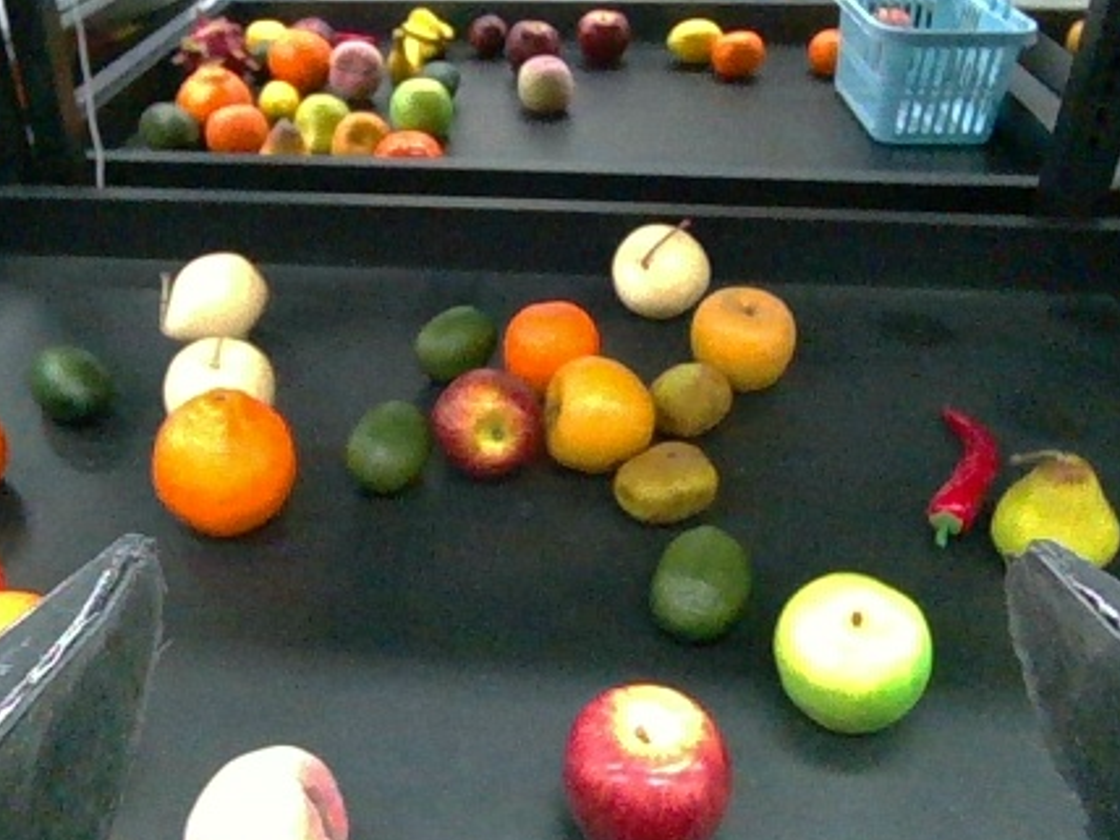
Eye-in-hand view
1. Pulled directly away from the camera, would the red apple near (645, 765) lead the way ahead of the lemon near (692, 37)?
no
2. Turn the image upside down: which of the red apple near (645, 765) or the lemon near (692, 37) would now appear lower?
the lemon
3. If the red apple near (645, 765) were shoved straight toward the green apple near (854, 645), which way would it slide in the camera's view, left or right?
right
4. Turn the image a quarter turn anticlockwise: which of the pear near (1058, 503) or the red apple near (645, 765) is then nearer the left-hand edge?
the pear
